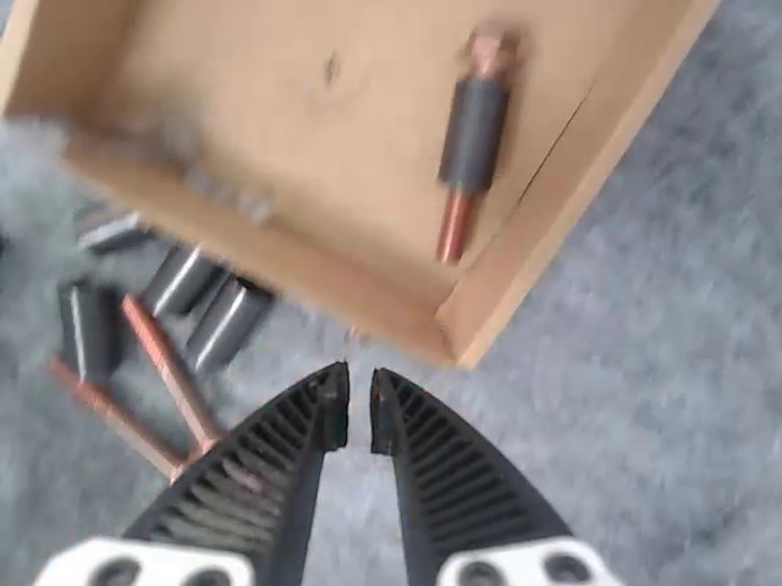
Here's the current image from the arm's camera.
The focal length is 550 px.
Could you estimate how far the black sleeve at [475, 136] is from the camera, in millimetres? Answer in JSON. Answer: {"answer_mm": 186}
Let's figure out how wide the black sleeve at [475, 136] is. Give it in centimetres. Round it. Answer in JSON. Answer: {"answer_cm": 2}
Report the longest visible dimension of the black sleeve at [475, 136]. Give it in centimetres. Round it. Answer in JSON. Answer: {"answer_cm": 4}
